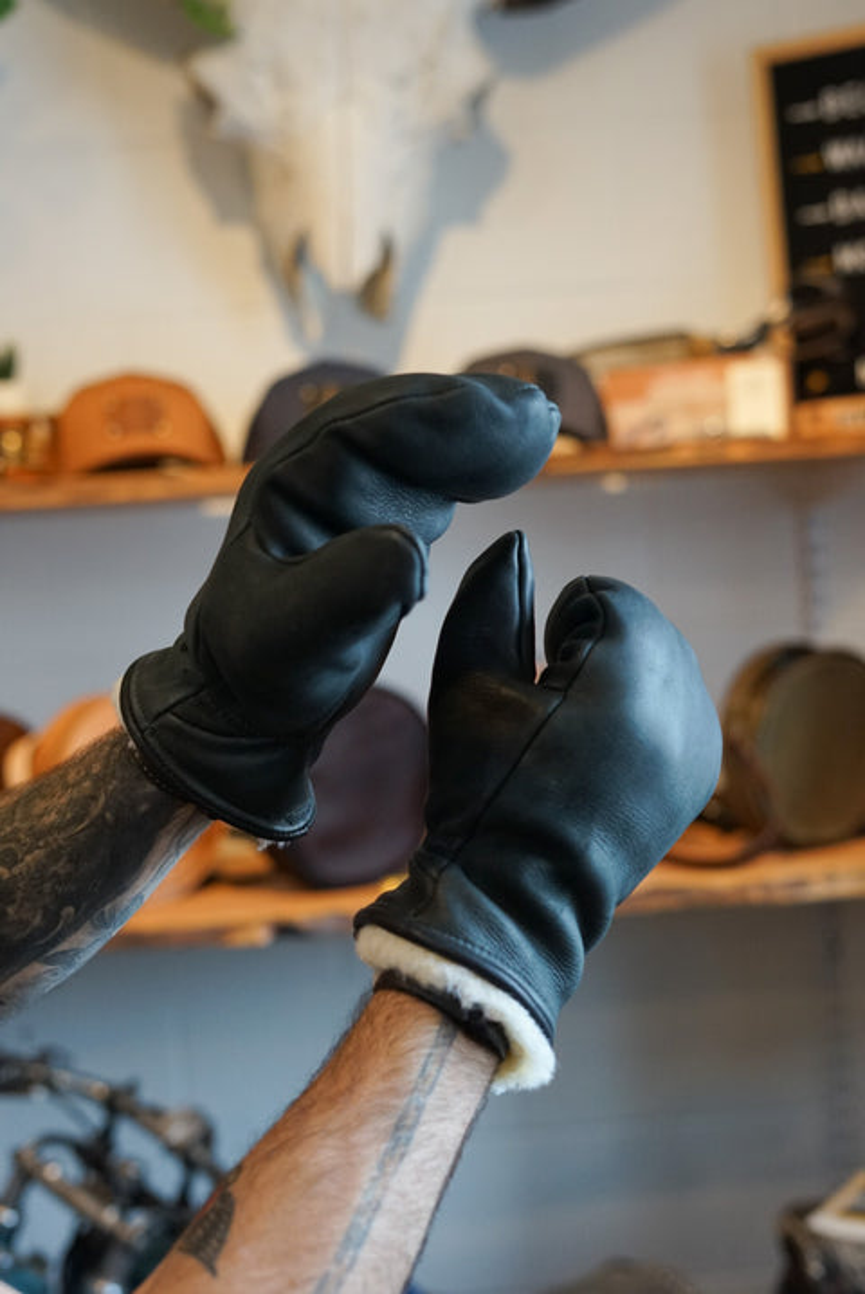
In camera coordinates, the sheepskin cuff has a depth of 93 centimeters.
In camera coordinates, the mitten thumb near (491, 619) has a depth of 100 centimeters.
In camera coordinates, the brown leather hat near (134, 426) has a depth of 186 centimeters.
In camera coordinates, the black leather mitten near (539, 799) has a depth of 96 centimeters.
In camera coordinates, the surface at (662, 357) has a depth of 194 centimeters.
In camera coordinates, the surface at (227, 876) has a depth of 190 centimeters.
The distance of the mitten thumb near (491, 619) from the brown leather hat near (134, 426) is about 95 centimeters.
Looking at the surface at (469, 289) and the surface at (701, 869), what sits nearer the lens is the surface at (701, 869).
